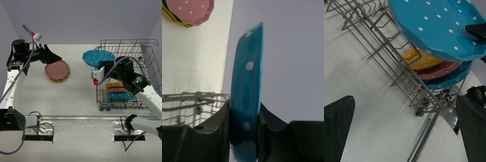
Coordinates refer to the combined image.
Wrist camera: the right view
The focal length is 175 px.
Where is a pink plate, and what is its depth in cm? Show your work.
Pixel: (440, 69)
Edges: (418, 76), (461, 63)
Apparent size = √((461 − 418)² + (76 − 63)²) = 45 px
True size ≈ 13.6 cm
Distance = focal length × true size / apparent size = 175 × 13.6 / 45 = 52.9 cm
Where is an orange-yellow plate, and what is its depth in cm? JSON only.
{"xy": [421, 60], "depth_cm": 52.6}
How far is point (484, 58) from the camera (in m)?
0.310
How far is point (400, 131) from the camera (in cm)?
54.2
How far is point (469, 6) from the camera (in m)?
0.321
